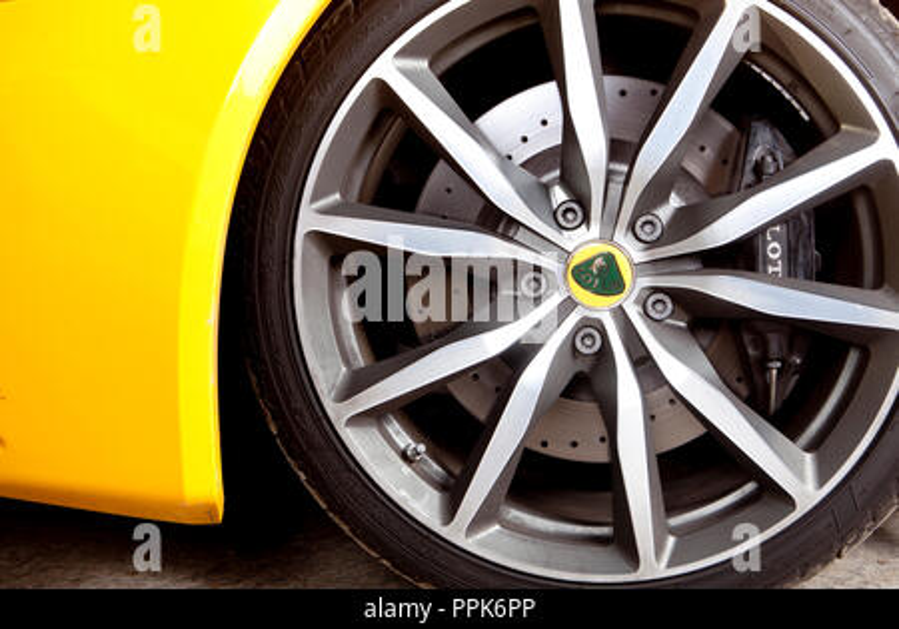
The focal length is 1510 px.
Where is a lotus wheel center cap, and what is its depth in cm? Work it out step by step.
Pixel: (600, 276)
Edge pixels: (582, 304), (618, 248)
Span in the image = sqrt((618 - 582)**2 + (304 - 248)**2) = 67 px
Physical span ~ 5.6 cm
Depth = focal length * physical span / span in the image = 1510 * 5.6 / 67 = 126.2 cm
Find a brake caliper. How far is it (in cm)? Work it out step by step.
Pixel: (782, 264)
Edge pixels: (766, 120), (776, 412)
Span in the image = sqrt((776 - 766)**2 + (412 - 120)**2) = 292 px
Physical span ~ 26.0 cm
Depth = focal length * physical span / span in the image = 1510 * 26.0 / 292 = 134.5 cm
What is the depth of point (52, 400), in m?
1.230
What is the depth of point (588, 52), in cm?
124.6
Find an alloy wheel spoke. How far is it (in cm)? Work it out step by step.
Pixel: (422, 234)
Edge pixels: (310, 218), (560, 262)
Span in the image = sqrt((560 - 310)**2 + (262 - 218)**2) = 254 px
Physical span ~ 21.3 cm
Depth = focal length * physical span / span in the image = 1510 * 21.3 / 254 = 126.6 cm
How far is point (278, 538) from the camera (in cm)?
146.7
